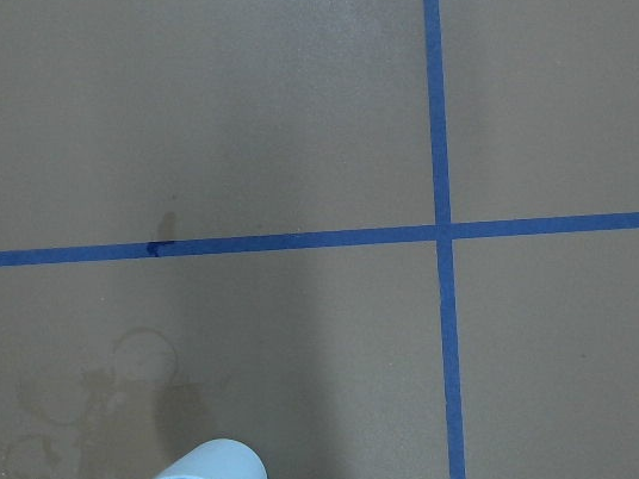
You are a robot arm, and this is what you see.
viewer distance to the spot at <193, 56> (mm): 361
estimated depth of the spot at <427, 116> (mm): 350
depth to the spot at <174, 415> (mm): 366
distance camera to the spot at <138, 390> (mm): 367
d(the spot at <95, 22>, the spot at <606, 12>) (mm): 329
viewer distance to the spot at <606, 12> (mm): 340
depth at the spot at <95, 22> (mm): 365
